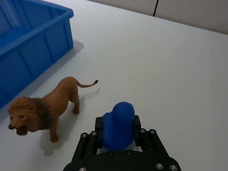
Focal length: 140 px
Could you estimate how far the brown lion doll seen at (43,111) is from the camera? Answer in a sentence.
The brown lion doll seen at (43,111) appears at a camera distance of 5.2 inches.
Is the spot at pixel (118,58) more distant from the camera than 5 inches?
yes
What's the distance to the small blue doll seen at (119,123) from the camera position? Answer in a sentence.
From the viewpoint of this photo, the small blue doll seen at (119,123) is 5.9 inches away.
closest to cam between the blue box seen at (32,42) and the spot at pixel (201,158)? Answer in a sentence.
Of the blue box seen at (32,42) and the spot at pixel (201,158), the one in front from the camera's view is the spot at pixel (201,158).
